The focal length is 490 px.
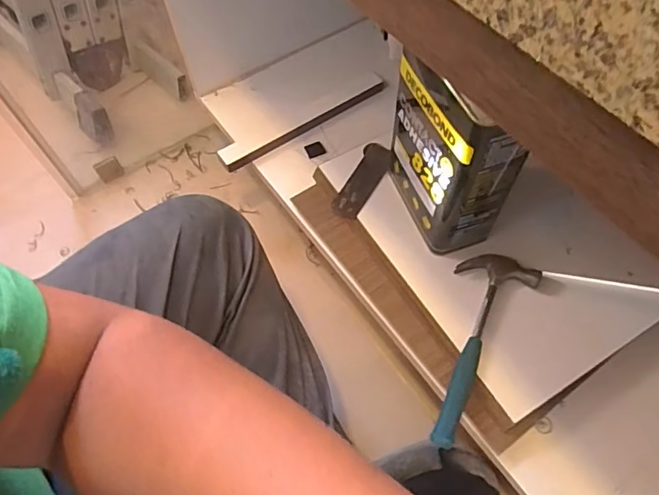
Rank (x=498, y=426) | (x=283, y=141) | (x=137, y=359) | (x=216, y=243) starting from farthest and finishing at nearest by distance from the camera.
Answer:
(x=283, y=141), (x=498, y=426), (x=216, y=243), (x=137, y=359)

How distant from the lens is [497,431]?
0.568m

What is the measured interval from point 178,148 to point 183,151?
0.012 meters

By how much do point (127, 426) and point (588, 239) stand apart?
2.081 feet

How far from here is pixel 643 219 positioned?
23.2cm

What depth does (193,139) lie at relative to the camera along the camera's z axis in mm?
1022

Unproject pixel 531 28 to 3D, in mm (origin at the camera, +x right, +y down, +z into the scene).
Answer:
(78, -84, 189)

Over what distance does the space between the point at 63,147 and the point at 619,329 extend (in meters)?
1.085

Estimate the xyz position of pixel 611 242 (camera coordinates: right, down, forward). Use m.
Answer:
(0.382, -0.006, 0.663)

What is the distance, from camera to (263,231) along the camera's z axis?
3.033ft

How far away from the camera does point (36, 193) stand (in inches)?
42.50

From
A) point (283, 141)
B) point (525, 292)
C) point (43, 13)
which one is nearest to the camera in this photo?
point (525, 292)

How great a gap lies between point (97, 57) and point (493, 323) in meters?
1.002

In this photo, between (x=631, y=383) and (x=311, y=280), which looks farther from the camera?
(x=311, y=280)

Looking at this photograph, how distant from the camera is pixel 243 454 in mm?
204

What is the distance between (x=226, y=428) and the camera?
0.212 m

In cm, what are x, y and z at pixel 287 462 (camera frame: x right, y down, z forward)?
(-1.7, 8.8, 20.0)

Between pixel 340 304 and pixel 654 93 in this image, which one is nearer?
pixel 654 93

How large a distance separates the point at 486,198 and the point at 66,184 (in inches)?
31.11

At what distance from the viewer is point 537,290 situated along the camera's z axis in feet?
2.070

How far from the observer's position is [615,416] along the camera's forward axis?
1.949ft

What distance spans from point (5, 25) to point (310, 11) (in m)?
0.798

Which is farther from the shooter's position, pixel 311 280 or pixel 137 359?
pixel 311 280
